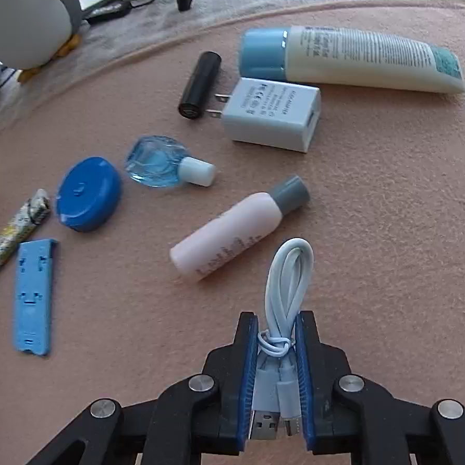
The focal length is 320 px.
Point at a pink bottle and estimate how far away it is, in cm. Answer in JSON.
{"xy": [229, 234], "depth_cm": 14.7}
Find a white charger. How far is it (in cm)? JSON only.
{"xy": [278, 114], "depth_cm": 15.8}
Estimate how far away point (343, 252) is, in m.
0.153
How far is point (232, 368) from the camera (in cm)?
8.6
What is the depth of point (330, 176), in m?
0.167
